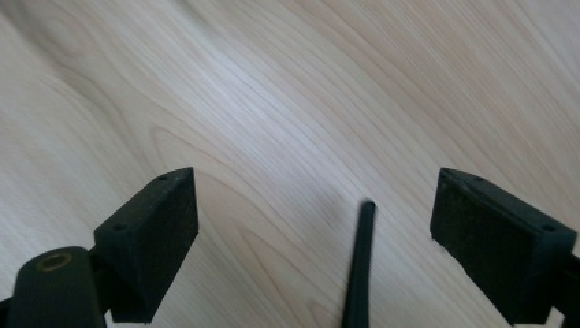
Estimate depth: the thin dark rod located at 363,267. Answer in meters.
0.151 meters.
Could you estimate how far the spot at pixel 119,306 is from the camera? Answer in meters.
0.068 meters.
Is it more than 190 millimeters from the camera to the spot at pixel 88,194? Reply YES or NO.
NO.
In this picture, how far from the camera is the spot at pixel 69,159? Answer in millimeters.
143 millimeters.
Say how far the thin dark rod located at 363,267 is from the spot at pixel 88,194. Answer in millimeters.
140 millimeters.
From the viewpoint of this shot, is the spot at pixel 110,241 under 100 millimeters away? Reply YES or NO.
YES.
